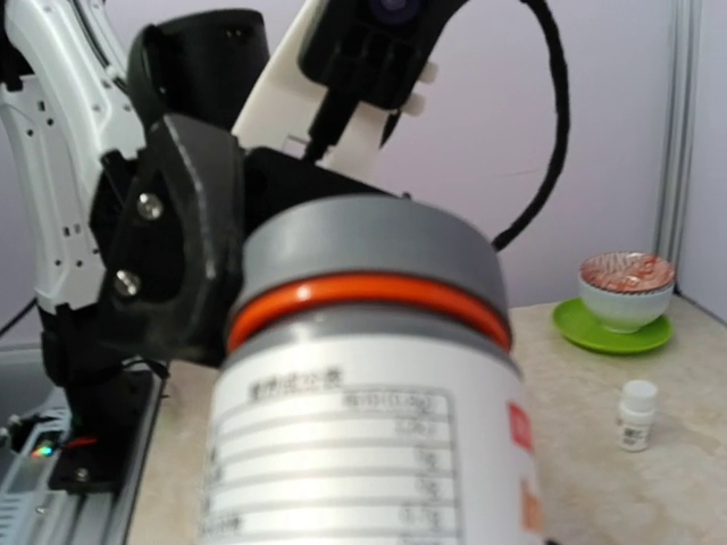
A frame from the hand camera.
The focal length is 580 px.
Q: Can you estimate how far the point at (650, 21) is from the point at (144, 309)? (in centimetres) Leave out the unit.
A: 83.6
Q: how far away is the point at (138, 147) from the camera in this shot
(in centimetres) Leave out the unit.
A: 30.4
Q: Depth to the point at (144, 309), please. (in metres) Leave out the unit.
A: 0.127
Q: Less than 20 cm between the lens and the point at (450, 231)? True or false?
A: True.
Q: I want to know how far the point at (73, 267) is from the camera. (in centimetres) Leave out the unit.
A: 44.9
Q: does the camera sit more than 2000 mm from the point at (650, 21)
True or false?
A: False.
